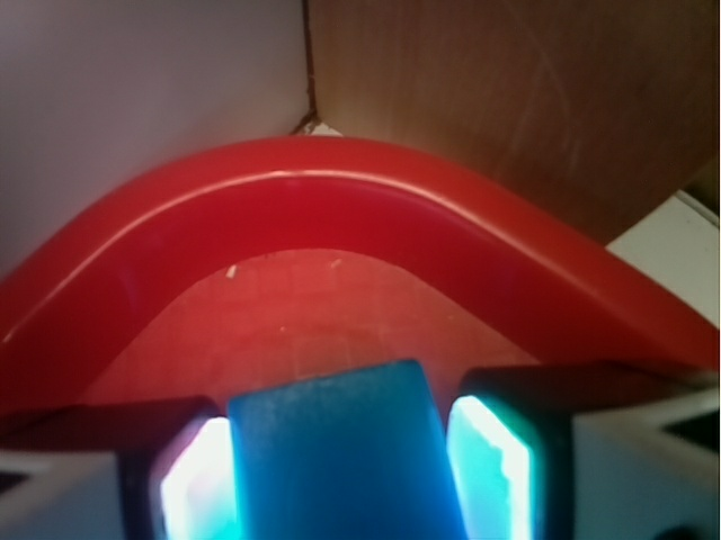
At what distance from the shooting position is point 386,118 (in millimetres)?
84

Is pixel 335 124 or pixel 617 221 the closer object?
pixel 617 221

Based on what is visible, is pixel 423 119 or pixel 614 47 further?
pixel 423 119

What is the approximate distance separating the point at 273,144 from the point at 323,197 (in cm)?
1.4

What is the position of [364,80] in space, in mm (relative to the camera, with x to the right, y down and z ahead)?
(5, -43, 81)

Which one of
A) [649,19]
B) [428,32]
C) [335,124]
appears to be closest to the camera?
[649,19]

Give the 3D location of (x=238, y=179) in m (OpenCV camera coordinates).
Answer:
(-0.019, -0.018, 0.068)

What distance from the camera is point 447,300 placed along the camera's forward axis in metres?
0.075

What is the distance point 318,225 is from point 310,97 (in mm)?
41

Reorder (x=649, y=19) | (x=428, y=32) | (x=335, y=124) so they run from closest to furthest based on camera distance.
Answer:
(x=649, y=19) < (x=428, y=32) < (x=335, y=124)

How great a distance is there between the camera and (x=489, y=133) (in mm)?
70

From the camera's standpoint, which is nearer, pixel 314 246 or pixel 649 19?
pixel 649 19

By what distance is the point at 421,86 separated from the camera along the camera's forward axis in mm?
73

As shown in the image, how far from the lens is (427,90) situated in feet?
0.237

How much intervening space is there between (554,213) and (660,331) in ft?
0.096

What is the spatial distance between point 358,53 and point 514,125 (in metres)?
0.036

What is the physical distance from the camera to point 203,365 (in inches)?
2.79

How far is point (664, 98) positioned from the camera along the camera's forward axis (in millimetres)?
47

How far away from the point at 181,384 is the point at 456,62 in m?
0.078

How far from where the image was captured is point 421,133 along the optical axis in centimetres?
8.1

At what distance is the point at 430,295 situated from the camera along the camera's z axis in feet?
0.246

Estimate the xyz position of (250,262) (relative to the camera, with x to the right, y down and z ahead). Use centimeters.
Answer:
(-1.9, -0.3, 7.9)
